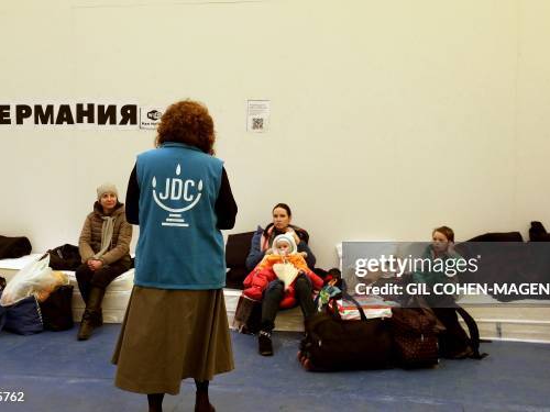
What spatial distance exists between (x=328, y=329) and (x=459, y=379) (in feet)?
2.73

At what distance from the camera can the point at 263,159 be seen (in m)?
5.22

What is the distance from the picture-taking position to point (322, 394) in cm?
323

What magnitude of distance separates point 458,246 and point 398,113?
1241 millimetres

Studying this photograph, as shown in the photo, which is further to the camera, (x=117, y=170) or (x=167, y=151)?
(x=117, y=170)

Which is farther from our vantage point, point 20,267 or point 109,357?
point 20,267

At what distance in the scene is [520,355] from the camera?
3.93m

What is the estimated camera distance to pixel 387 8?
496cm

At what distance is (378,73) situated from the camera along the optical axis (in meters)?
5.01

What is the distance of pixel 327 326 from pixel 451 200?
6.57 feet

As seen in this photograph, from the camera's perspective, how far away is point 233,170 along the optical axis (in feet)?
17.3

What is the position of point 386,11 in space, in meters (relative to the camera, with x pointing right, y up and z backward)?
(0.96, 1.67, -4.96)

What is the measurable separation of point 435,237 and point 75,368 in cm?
265

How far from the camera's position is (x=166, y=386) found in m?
2.49

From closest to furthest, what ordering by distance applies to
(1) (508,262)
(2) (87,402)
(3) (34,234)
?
(2) (87,402) → (1) (508,262) → (3) (34,234)

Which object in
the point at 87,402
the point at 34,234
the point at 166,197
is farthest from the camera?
the point at 34,234

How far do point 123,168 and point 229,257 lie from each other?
135cm

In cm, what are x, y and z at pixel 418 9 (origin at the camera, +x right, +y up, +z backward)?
(122, 167, -492)

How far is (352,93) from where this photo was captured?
5055 mm

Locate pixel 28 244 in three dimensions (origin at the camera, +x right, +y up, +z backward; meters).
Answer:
(-2.29, -0.36, -5.42)

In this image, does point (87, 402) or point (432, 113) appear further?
point (432, 113)

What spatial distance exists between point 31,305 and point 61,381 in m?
1.16

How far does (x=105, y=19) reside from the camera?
5.29m
